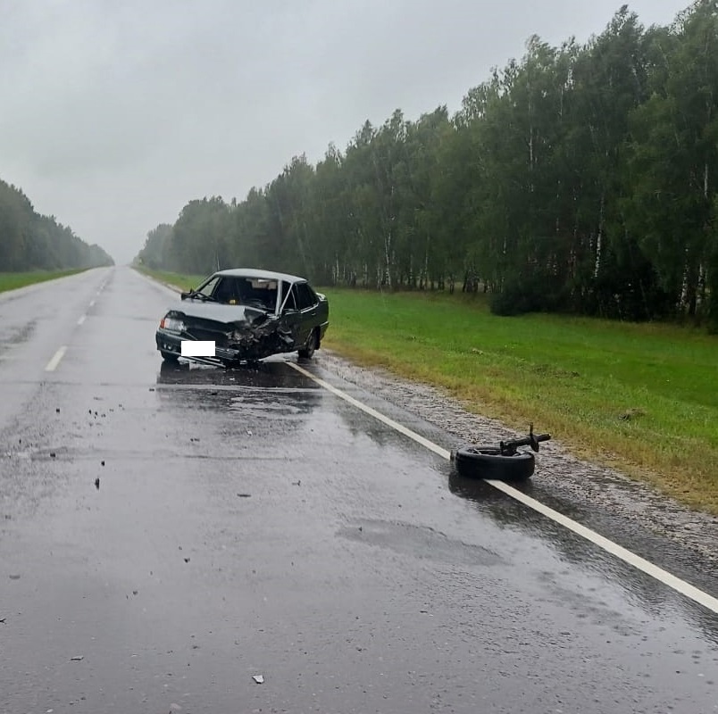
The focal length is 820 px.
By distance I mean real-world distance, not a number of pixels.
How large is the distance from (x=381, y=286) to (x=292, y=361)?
53.2 metres

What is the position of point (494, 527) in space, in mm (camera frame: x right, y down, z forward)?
(943, 1193, 5734)

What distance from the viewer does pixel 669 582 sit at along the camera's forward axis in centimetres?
476

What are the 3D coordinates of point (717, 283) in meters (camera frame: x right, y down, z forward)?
(13.33, -2.74, 30.56)

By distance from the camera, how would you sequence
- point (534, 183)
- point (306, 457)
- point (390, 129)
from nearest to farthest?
point (306, 457), point (534, 183), point (390, 129)

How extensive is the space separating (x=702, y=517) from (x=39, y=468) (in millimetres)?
5292

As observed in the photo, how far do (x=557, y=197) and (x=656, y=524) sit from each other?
37.0 meters

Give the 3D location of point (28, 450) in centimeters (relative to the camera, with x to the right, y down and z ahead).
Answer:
(-297, 84, 738)

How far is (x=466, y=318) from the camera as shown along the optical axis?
38.0m

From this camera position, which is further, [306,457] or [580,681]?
[306,457]

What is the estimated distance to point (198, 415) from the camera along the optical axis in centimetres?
962

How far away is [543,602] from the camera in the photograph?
4.36 metres

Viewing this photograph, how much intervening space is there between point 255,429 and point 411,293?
175 ft

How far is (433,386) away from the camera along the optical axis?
539 inches

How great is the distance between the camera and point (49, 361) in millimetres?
14141

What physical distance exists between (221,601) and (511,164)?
131 ft

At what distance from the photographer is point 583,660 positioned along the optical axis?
3.67 metres

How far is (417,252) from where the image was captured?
59.1 metres

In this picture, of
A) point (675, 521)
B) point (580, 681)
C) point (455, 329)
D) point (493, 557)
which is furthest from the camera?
point (455, 329)

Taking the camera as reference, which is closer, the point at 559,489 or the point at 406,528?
the point at 406,528

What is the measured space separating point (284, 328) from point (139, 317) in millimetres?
12450

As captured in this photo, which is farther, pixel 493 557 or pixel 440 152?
pixel 440 152

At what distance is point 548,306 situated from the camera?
1625 inches
